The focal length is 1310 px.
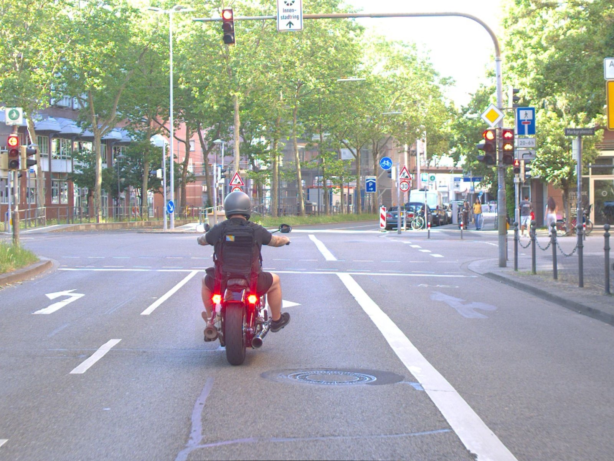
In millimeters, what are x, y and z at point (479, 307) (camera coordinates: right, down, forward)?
(2511, 1105, 19177)

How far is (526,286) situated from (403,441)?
15.5 m

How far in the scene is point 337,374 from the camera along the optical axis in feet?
38.9

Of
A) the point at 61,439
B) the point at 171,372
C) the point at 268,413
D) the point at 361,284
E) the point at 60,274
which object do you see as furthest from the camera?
the point at 60,274

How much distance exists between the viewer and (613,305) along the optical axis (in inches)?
720

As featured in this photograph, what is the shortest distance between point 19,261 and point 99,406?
15920mm

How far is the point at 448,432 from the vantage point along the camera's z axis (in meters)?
8.92

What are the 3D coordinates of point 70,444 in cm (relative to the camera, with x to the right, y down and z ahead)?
(-151, 136, 838)

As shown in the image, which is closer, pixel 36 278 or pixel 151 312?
pixel 151 312

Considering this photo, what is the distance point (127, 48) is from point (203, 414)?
66317mm

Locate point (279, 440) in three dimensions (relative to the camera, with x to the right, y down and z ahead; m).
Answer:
(-0.18, 1.35, 8.55)

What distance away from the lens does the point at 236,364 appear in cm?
1175

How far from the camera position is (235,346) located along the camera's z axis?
458 inches

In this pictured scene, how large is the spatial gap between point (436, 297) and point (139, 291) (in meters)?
4.90

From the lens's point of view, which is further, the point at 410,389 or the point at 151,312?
the point at 151,312

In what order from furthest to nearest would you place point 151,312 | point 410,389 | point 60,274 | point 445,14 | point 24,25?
point 24,25 → point 445,14 → point 60,274 → point 151,312 → point 410,389

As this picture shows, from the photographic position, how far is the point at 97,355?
42.6 feet

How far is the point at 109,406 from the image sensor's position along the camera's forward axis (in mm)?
9786

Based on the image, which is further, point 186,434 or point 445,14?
point 445,14

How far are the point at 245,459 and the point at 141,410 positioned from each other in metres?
1.91

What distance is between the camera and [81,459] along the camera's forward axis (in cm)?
778

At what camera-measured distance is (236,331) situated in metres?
11.6

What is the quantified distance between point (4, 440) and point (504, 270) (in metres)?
21.3
